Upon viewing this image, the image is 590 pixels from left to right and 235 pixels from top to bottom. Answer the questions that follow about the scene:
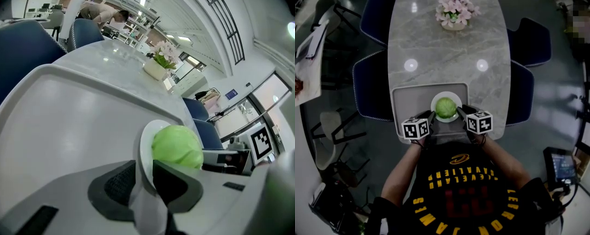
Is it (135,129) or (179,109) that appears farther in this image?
(179,109)

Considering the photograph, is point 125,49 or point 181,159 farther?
point 125,49

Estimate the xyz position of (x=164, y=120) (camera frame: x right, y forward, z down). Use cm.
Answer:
(5.2, 24.8, 0.8)

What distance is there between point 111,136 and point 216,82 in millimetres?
4333

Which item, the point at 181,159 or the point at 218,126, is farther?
the point at 218,126

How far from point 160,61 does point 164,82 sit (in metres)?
0.195

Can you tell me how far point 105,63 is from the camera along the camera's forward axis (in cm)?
24.5

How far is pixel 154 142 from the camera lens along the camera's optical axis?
0.138 meters

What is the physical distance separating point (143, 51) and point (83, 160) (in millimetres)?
5443

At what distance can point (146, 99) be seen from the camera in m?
0.269

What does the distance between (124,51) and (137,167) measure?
62.1cm

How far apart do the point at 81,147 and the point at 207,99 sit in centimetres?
349.1

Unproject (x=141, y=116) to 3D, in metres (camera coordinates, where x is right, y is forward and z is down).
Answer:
(-0.013, 0.185, -0.001)

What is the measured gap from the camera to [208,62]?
131.03 inches

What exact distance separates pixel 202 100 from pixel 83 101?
11.528ft

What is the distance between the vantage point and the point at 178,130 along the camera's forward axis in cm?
13.6

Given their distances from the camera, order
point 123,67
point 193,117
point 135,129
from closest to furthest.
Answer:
point 135,129 → point 123,67 → point 193,117

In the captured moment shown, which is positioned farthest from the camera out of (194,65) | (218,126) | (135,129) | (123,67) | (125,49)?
(194,65)

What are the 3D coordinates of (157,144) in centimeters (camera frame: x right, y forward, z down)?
(1.6, 13.5, 4.7)

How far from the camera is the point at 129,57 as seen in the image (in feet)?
1.420

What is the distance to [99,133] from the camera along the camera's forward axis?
109 millimetres

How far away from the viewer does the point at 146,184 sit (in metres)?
0.105

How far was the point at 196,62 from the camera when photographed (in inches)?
153.13
